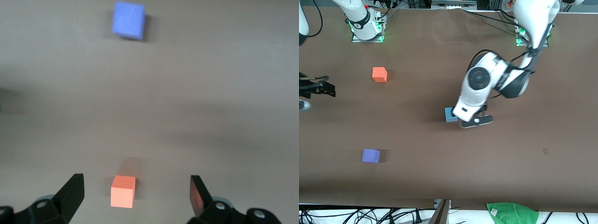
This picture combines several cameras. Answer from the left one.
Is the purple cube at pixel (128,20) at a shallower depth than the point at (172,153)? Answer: Yes.
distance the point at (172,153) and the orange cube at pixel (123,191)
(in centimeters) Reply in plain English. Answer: Close to 17.2 cm.
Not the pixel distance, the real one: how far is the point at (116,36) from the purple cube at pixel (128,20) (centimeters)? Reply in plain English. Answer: Close to 7.6 cm.
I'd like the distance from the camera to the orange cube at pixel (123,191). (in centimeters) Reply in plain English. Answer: Its depth is about 49.6 cm.
